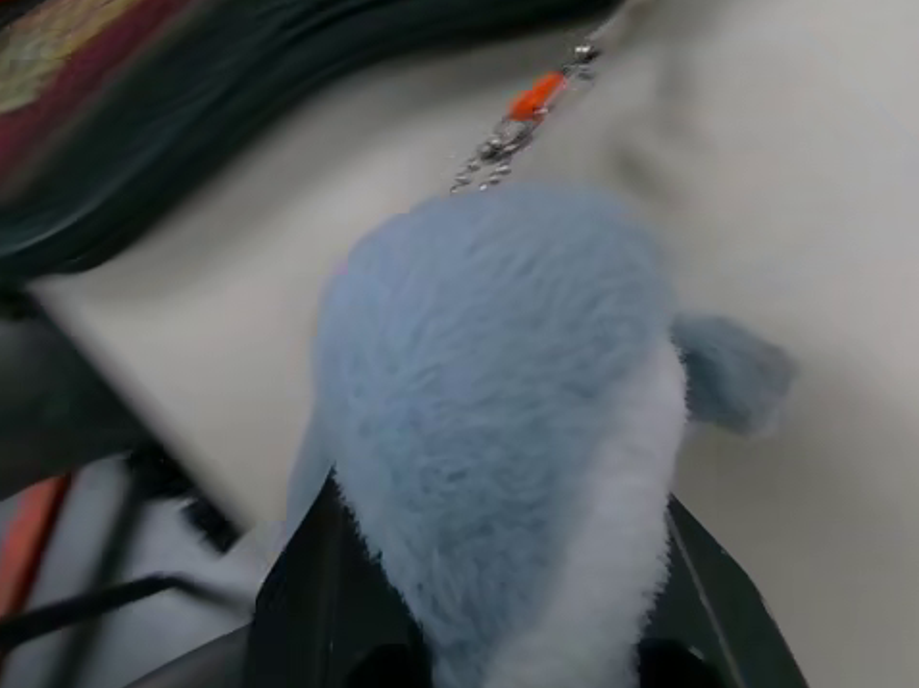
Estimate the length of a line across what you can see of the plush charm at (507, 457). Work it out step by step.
True size ≈ 4.5 cm
Edges: (429, 646), (614, 202)
Size in pixels = sqrt((614 - 429)^2 + (646 - 202)^2) = 481 px
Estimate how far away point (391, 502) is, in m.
0.07
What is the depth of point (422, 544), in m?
0.06
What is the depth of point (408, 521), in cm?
6.4
